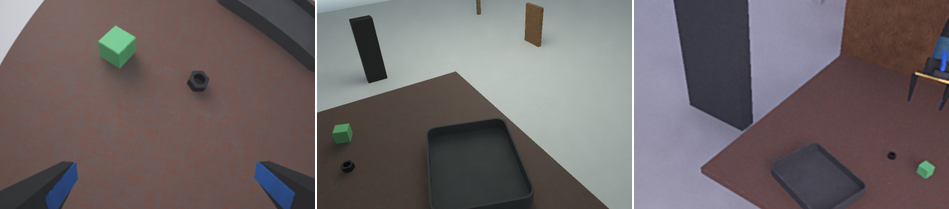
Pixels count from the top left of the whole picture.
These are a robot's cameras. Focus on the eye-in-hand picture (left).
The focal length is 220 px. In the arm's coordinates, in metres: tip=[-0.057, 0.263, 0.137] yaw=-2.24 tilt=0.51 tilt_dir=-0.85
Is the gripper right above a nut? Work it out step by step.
Nut: at (200, 76)
Spot straight below the gripper: (146, 181)
Error right in the image ≈ 0.072 m
Error up in the image ≈ 0.138 m
Image right, in the arm's axes = (cos(yaw), sin(yaw)) = (cos(-2.24), sin(-2.24)) = (-0.620, -0.784)
Image up, in the arm's axes = (-sin(yaw), cos(yaw)) = (0.784, -0.620)
Move = error right × image right + error up × image up = 0.072 × (-0.620, -0.784) + 0.138 × (0.784, -0.620) = (0.064, -0.142) m
Target = tip + move = (-0.057, 0.263) + (0.064, -0.142) = (0.007, 0.121) m
Length of the move = √(0.064² + (-0.142)²) = 0.156 m
Lined up (within 0.02 m)? 0.156 ≥ 0.02, so no
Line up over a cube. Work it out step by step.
Cube: at (117, 46)
Spot straight below the gripper: (146, 181)
Error right in the image ≈ -0.041 m
Error up in the image ≈ 0.159 m
Image right, in the arm's axes = (cos(yaw), sin(yaw)) = (cos(-2.24), sin(-2.24)) = (-0.620, -0.784)
Image up, in the arm's axes = (-sin(yaw), cos(yaw)) = (0.784, -0.620)
Move = error right × image right + error up × image up = -0.041 × (-0.620, -0.784) + 0.159 × (0.784, -0.620) = (0.150, -0.066) m
Target = tip + move = (-0.057, 0.263) + (0.150, -0.066) = (0.093, 0.197) m
Length of the move = √(0.150² + (-0.066)²) = 0.164 m
Lined up before the move (within 0.02 m)? 0.164 ≥ 0.02, so no
